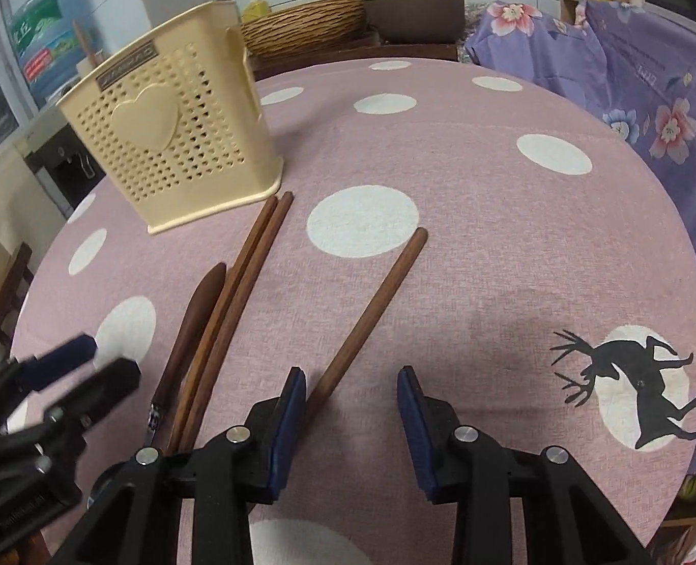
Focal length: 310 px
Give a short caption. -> A gripper reaches over a pink spotted tablecloth with wooden sticks and a cream basket on it.
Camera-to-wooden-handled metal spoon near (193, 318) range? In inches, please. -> Approx. 6.2 inches.
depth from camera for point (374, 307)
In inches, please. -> Approx. 5.9 inches.
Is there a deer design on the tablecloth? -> Yes, a dark deer with antlers is printed on the tablecloth.
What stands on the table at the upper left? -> It is a cream plastic basket with small holes and a heart shape on its side.
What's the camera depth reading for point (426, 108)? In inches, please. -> Approx. 11.3 inches.
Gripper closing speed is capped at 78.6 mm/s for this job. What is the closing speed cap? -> The gripper closing speed is capped at 78.6 mm/s.
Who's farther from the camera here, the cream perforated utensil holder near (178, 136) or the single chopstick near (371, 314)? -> The cream perforated utensil holder.
